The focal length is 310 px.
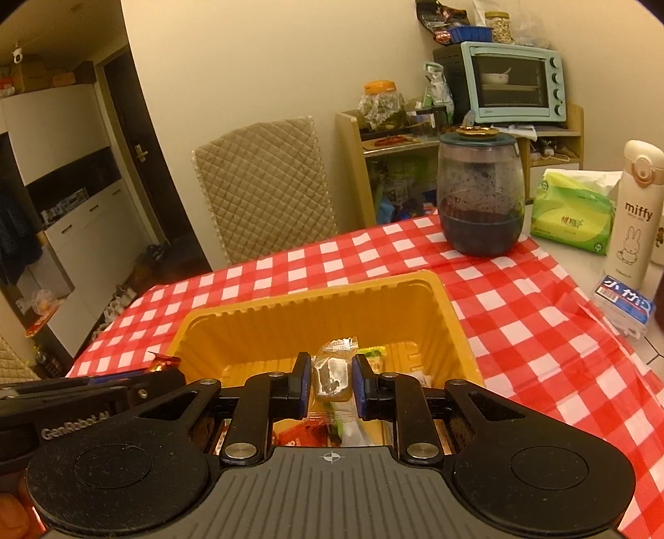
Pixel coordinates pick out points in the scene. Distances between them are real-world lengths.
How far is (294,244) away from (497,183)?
0.854m

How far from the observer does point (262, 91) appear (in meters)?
1.003

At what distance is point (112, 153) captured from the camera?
88.04 inches

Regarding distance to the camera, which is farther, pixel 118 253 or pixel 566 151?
pixel 118 253

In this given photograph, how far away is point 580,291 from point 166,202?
325.9 cm

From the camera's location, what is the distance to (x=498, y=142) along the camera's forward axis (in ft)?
1.002

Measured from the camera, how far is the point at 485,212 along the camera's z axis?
0.344 m

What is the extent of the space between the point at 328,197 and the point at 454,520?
1.059 meters

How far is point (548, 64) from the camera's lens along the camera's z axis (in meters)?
0.687

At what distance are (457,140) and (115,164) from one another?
10.362ft

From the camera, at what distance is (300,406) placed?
0.089 meters

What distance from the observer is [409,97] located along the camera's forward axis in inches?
41.03

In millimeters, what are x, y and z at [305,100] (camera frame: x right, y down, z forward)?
(-101, -715, 1037)

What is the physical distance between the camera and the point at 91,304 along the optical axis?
1812 mm

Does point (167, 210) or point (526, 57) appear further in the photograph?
point (167, 210)

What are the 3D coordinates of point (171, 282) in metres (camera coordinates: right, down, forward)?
(-1.301, -0.030, 2.286)

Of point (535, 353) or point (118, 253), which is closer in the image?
point (535, 353)

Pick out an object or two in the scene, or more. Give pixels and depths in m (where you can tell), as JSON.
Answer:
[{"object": "white miffy bottle", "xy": [637, 216]}, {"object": "clear-wrapped brown snack", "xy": [329, 373]}, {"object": "green tissue pack", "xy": [572, 211], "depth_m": 0.343}, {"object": "small blue box", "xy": [625, 304]}, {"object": "dark glass jar", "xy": [481, 194]}, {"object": "yellow plastic tray", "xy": [315, 307], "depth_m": 0.301}]
